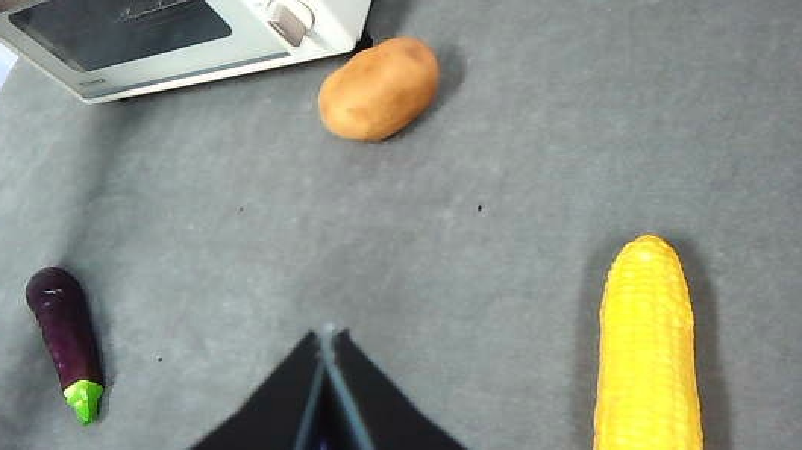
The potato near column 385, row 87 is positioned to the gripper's right.
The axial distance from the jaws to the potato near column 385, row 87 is 360 millimetres.
